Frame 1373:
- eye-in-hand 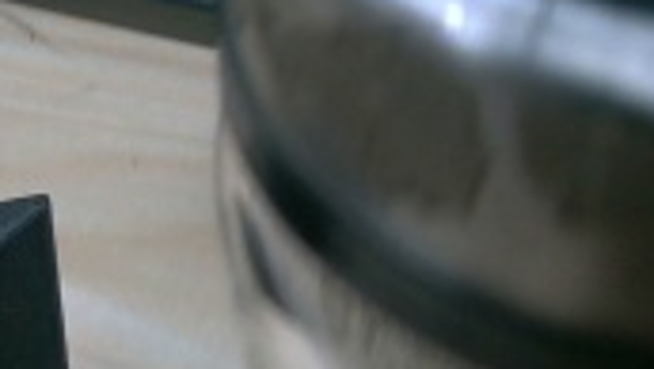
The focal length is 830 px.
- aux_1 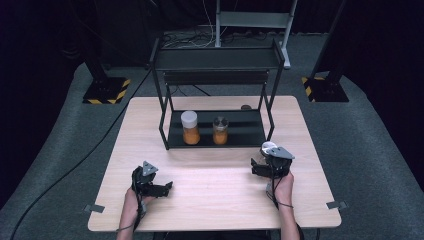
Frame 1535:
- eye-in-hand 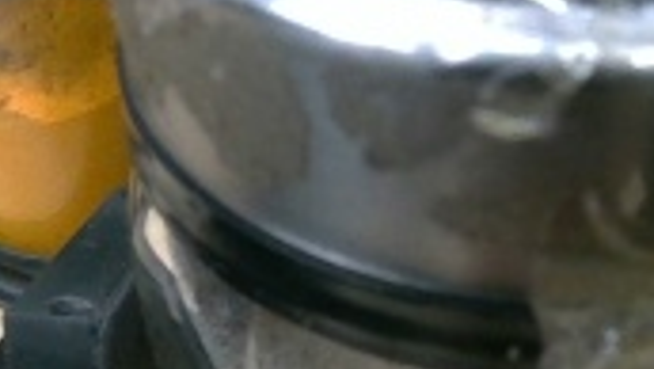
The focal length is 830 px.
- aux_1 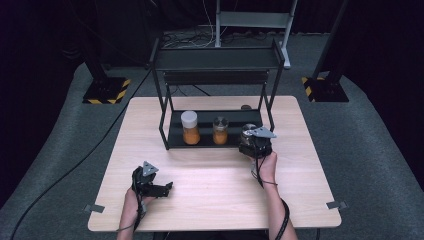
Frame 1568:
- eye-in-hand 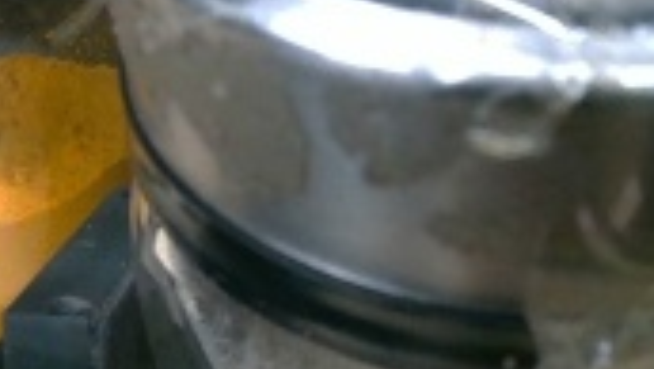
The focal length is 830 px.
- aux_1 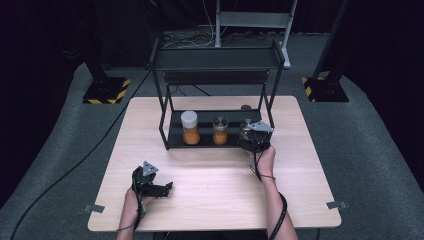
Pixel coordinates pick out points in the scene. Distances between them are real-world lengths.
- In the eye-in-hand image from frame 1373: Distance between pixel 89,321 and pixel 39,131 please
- I'd say 4.7 centimeters.
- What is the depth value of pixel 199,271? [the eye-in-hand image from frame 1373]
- 14.9 centimeters, roughly.
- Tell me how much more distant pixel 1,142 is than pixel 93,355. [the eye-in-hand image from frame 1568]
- Pixel 1,142 sits 6.8 centimeters further back.
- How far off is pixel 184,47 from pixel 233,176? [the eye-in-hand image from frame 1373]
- 4.4 centimeters
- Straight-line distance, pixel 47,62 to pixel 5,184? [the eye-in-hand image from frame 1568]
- My estimate is 2.5 centimeters.
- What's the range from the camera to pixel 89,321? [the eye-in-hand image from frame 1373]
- Pixel 89,321 sits about 14.4 centimeters away.
